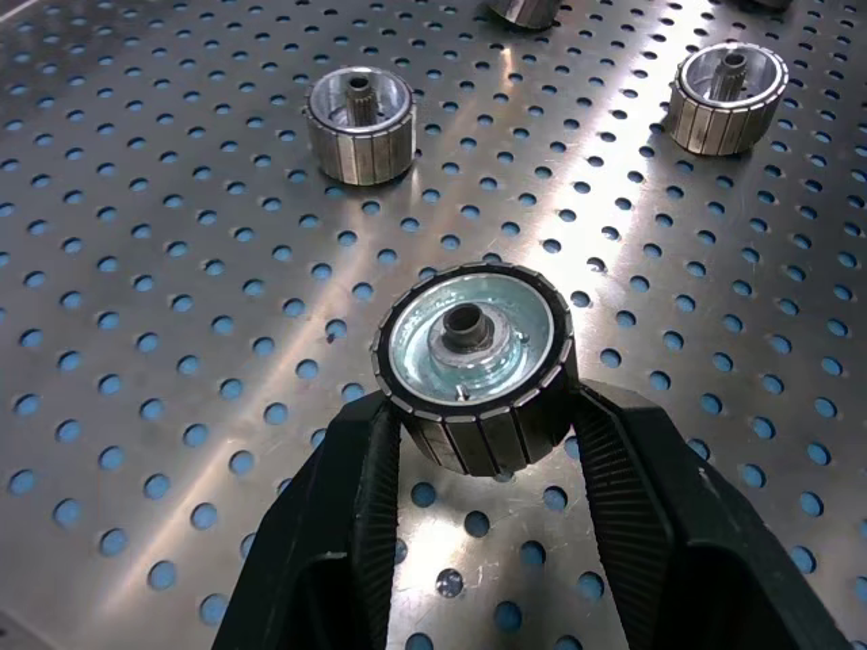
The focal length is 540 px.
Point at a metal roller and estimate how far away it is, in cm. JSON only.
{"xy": [359, 114], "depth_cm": 18.0}
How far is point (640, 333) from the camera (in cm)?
16.4
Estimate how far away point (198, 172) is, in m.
0.198
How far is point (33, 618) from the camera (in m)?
0.121
